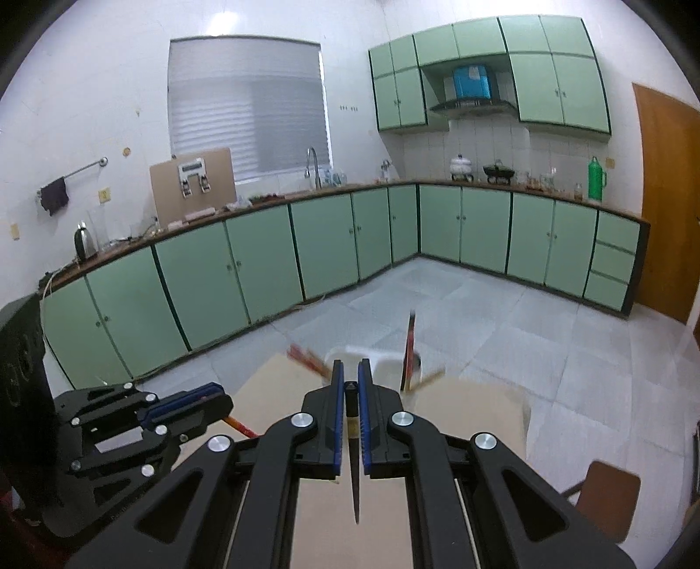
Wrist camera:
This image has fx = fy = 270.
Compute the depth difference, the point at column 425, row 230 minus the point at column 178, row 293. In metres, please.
Approx. 1.22 meters

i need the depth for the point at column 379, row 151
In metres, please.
Approx. 2.63 meters

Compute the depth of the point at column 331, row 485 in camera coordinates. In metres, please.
Approx. 0.33 meters

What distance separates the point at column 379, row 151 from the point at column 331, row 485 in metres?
Approx. 3.00 meters

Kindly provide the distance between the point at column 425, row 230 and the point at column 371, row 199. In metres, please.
Approx. 0.77 meters

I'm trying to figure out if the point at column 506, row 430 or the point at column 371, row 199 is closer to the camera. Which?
The point at column 506, row 430

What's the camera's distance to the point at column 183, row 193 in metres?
Approx. 1.30 meters

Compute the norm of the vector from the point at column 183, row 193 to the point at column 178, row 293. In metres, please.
Approx. 0.60 meters

